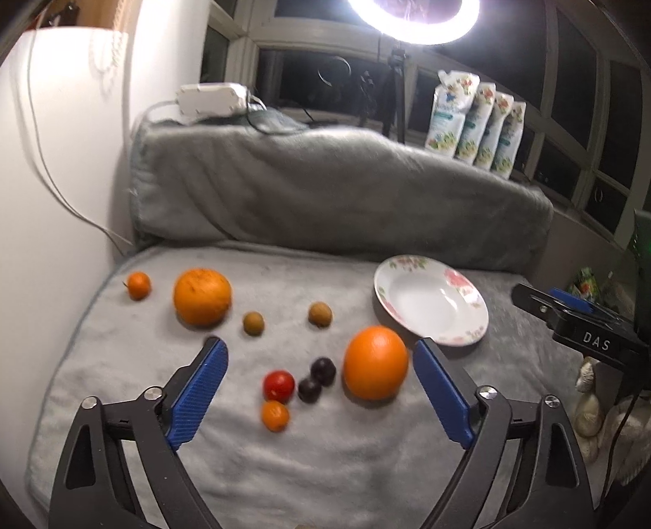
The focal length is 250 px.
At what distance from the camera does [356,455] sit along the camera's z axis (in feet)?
0.565

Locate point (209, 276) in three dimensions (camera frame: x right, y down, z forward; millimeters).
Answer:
(-132, 13, 267)

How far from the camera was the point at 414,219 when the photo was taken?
1.266ft

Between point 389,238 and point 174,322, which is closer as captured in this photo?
point 174,322

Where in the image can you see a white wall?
[49,202]

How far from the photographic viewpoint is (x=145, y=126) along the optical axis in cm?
29.0

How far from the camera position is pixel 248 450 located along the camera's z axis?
0.163m

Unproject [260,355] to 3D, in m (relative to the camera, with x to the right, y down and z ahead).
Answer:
(-0.069, 0.097, 0.251)

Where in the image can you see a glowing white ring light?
[413, 21]

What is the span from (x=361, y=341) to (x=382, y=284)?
134mm

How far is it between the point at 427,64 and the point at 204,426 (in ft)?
4.258

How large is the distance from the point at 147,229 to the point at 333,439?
14.95 inches

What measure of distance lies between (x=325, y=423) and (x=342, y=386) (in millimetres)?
46

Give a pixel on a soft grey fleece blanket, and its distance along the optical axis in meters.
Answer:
(326,459), 0.168 meters

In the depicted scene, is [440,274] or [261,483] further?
[440,274]

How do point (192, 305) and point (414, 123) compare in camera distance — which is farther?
point (414, 123)

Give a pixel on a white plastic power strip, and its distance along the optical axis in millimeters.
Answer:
(209,99), 299 millimeters

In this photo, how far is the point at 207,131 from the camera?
0.305 metres

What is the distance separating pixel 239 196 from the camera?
13.84 inches

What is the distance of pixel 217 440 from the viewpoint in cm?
16.4

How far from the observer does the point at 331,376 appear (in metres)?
0.233
